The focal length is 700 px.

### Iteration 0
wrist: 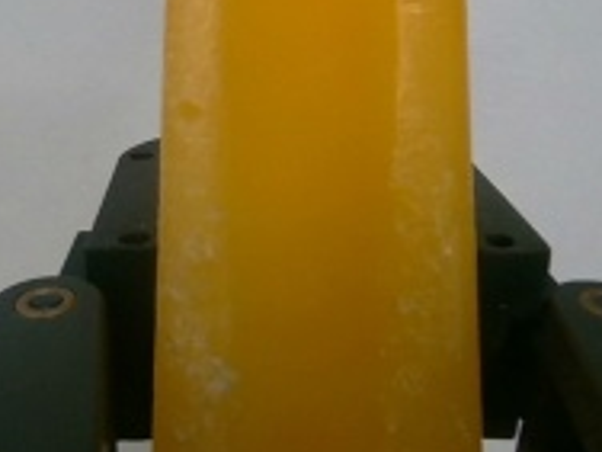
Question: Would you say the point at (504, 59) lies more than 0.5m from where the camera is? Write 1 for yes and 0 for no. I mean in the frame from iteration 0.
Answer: 0


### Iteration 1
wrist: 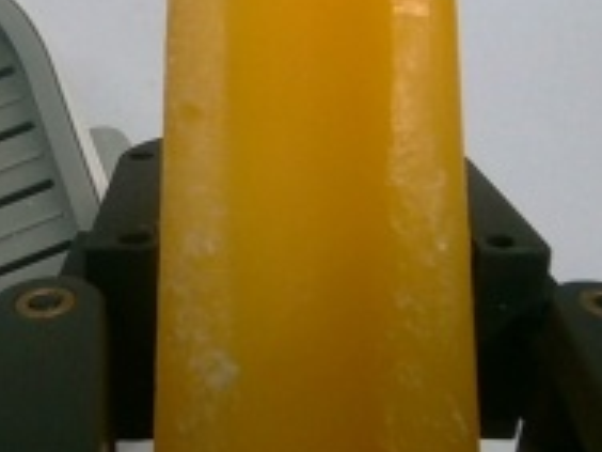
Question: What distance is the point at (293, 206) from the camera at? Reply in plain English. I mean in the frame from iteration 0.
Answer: The point at (293, 206) is at a depth of 0.074m.

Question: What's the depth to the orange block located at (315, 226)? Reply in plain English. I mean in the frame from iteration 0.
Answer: From where the picture was taken, the orange block located at (315, 226) is about 0.074m away.

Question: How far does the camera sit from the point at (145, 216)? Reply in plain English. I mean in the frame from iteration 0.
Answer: Relative to the camera, the point at (145, 216) sits at a depth of 0.090m.

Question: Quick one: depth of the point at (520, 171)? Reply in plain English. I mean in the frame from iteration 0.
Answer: The point at (520, 171) lies at roughly 0.199m from the camera.

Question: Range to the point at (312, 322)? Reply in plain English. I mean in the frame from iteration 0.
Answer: The camera is separated from the point at (312, 322) by 0.072m.

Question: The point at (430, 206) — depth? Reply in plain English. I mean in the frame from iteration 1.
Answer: The point at (430, 206) is at a depth of 0.077m.

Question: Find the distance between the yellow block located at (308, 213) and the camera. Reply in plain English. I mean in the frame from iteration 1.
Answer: The estimated depth of the yellow block located at (308, 213) from the camera is 0.075m.

